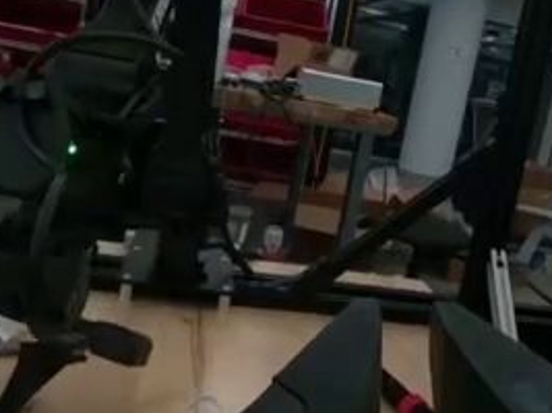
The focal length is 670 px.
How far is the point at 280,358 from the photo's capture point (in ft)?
2.291

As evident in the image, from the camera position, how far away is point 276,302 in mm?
825

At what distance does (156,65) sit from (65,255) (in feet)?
0.548

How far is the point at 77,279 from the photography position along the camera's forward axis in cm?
48.5

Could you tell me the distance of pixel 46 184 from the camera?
0.415 metres

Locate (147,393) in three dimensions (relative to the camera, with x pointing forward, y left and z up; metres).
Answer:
(0.584, 0.107, -0.160)

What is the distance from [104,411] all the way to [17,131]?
0.244m

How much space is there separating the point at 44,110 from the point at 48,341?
0.502 ft

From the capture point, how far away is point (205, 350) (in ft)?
2.228

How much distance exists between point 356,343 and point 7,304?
14.98 inches

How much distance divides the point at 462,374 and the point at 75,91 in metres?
0.438

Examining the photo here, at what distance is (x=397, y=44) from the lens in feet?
17.554

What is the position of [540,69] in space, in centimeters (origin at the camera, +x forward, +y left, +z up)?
(78.3, -32.1, 16.7)

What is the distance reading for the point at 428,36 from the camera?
5287mm

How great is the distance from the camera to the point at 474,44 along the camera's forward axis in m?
5.219

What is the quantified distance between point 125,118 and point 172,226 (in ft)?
0.976

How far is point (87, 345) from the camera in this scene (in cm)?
46.4

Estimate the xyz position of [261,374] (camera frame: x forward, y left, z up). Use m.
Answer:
(0.644, 0.012, -0.162)
